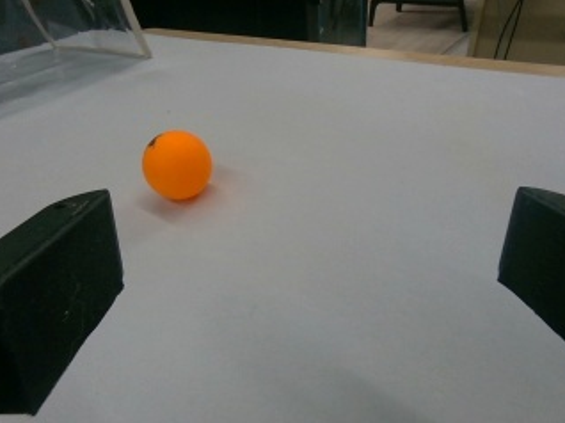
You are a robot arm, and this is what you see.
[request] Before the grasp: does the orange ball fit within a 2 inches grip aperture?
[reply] yes
